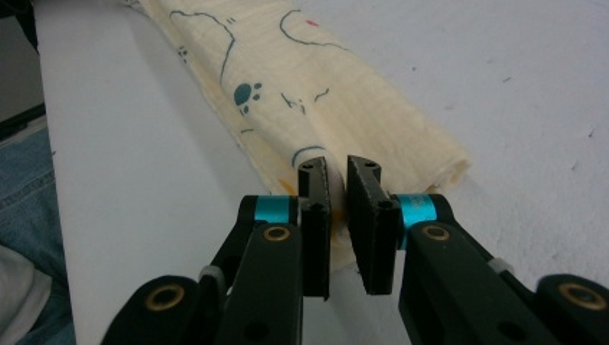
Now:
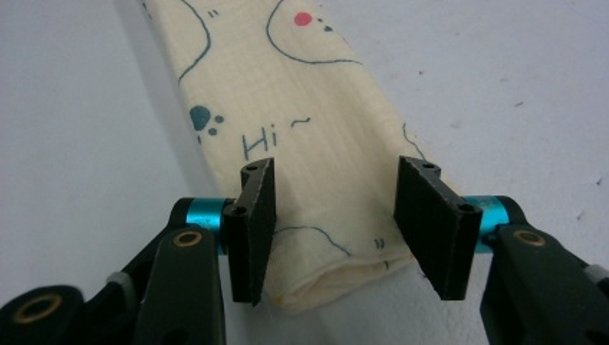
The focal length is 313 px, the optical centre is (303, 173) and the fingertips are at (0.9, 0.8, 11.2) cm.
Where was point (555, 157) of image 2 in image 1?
[545, 119]
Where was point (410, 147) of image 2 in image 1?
[410, 131]
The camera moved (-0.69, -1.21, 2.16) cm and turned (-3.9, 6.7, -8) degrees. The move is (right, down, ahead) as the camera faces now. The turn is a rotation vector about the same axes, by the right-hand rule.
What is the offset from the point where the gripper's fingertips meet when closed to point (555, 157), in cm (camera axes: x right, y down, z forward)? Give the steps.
In image 1: (545, 119)
Lens distortion: small
Without the rotation = (545, 119) rotated by (3.9, -6.7, 8) degrees = (499, 132)
Parallax in x = 499 − 555 = -56 px
Pixels from centre = 499 − 303 = 196 px
Depth = (focal length × move right − pixels from centre × move ahead) ÷ parallax = (313 × (-0.69) − 196 × 2.16) ÷ (-56) = (-215.97 − 423.36) ÷ (-56) = -639.33 ÷ (-56) = 11.4 cm
Right of the camera = (x − centre x) × depth ÷ focal length = (555 − 303) × 11.4 ÷ 313 = 9.2 cm
Down from the camera = (y − centre y) × depth ÷ focal length = (157 − 173) × 11.4 ÷ 313 = -0.6 cm
From the fingertips = (right, down, depth) − fingertips = (9.2, -0.6, 11.4) − (0.9, 0.8, 11.2) = (8.3, -1.4, 0.2) cm
Between the fingers? no
